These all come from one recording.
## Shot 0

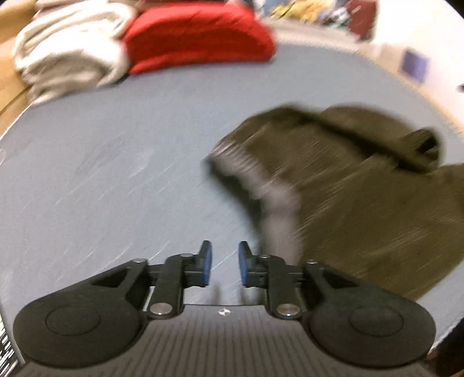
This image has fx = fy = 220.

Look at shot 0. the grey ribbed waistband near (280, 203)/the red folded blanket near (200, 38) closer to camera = grey ribbed waistband
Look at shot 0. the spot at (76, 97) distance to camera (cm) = 65
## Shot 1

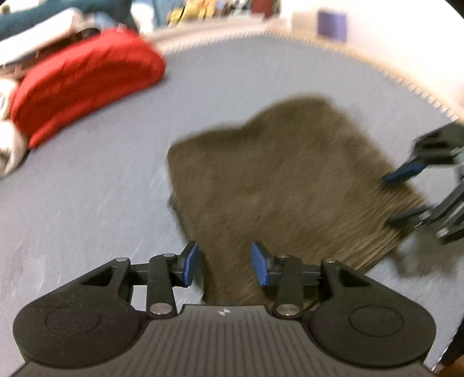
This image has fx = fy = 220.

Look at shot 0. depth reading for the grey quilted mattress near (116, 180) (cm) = 36
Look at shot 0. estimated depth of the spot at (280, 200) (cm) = 25
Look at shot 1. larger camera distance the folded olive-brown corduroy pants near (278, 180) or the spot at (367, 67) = spot at (367, 67)
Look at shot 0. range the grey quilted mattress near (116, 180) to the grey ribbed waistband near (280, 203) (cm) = 29
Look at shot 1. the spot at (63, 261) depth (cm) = 25
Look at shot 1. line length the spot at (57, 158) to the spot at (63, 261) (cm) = 36
